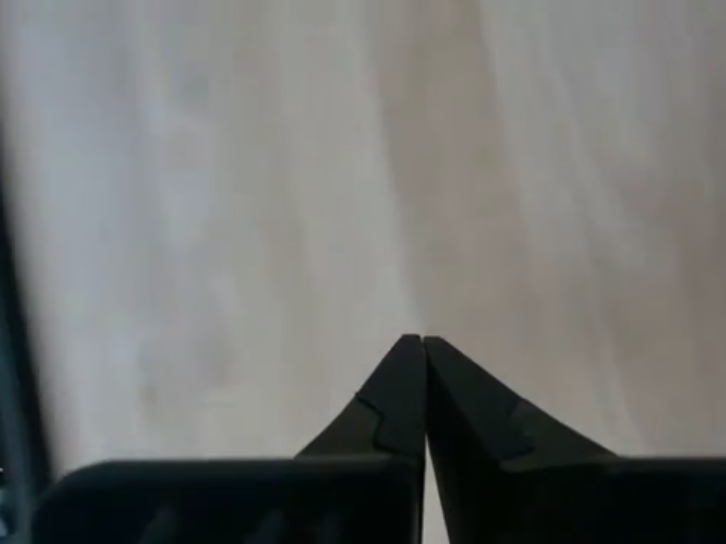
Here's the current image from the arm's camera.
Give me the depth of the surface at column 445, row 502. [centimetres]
Roughly 8.6 centimetres from the viewpoint.

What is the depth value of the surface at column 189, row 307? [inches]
Approximately 10.4 inches.

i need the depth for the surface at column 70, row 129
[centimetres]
Estimated at 31.1 centimetres.

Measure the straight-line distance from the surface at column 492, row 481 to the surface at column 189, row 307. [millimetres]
230 millimetres or so.

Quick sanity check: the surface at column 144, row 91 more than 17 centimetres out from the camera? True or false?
true

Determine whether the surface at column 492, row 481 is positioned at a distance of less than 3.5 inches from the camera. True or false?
true

